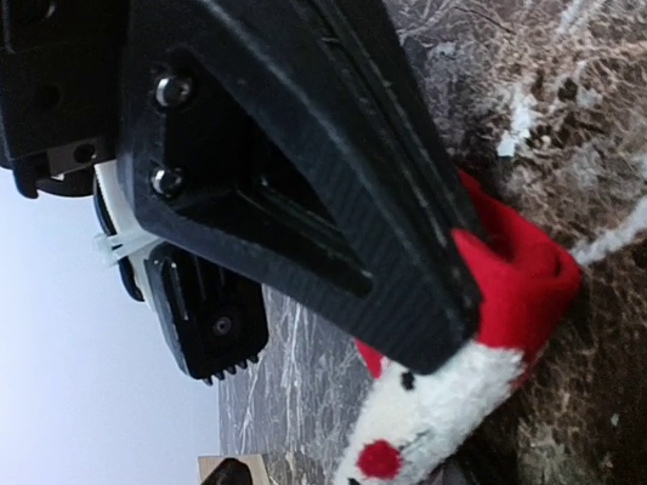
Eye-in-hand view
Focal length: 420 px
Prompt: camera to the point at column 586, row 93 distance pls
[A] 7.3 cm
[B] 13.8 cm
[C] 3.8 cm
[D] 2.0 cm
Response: [A]

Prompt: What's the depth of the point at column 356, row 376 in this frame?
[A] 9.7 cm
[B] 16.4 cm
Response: [B]

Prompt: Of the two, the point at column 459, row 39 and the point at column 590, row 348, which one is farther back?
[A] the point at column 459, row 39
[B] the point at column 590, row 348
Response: [A]

